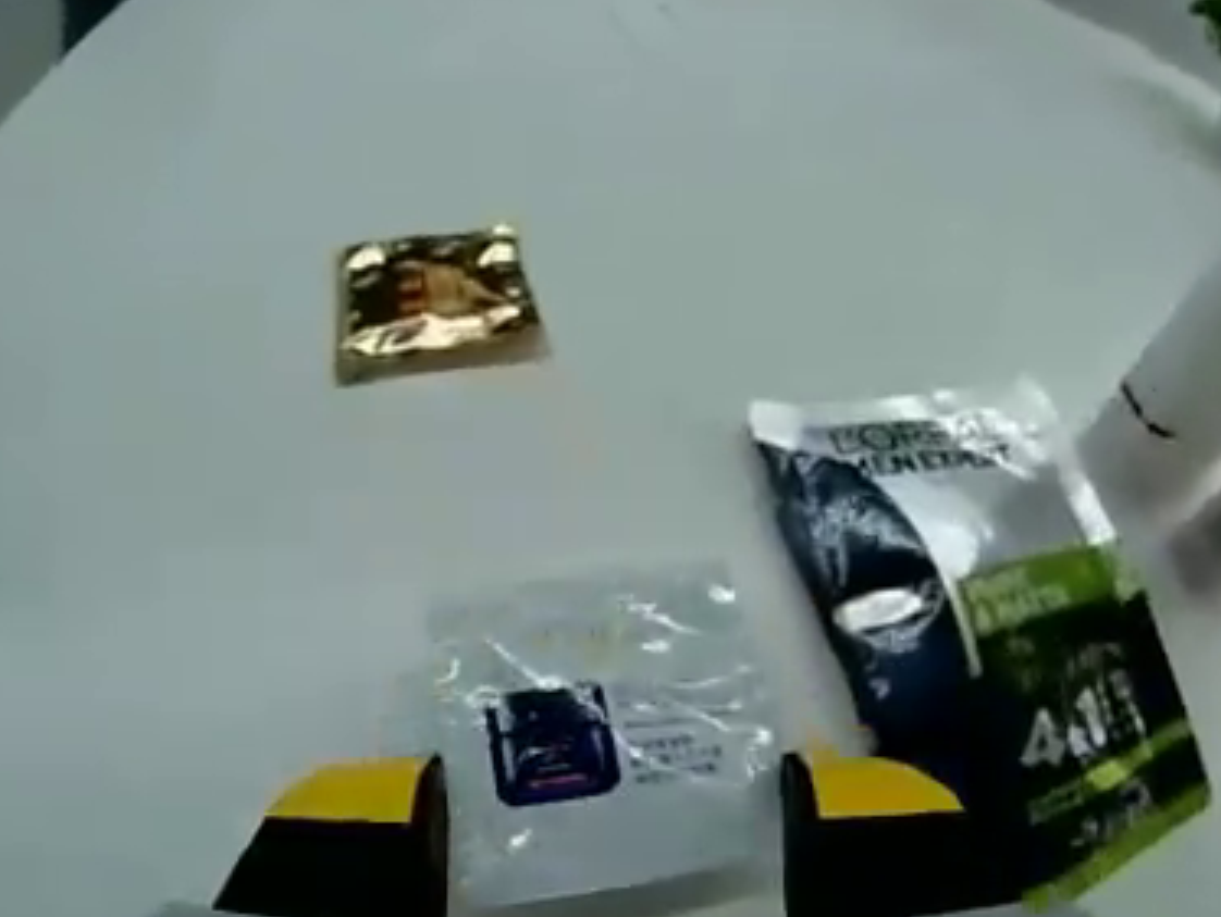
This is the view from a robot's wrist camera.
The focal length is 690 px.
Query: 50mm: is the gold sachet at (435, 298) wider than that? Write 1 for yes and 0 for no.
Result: 1
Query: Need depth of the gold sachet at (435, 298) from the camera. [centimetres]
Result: 21.4cm.
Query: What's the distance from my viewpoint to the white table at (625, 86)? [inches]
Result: 12.5in.
